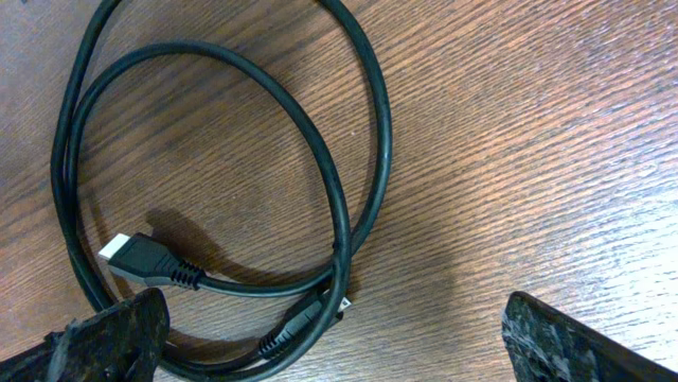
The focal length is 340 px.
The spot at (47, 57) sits 20.4 centimeters from the camera.
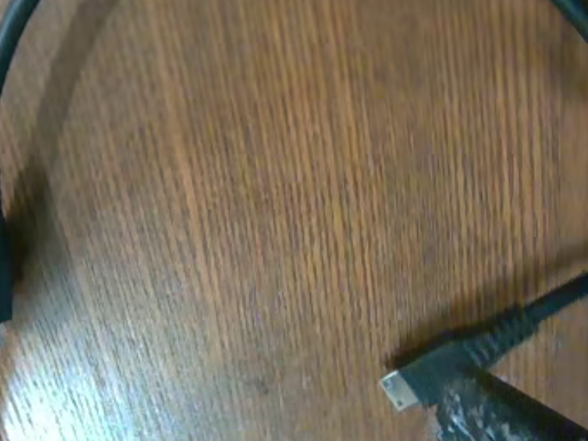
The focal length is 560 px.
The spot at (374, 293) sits 17.1 centimeters from the camera.
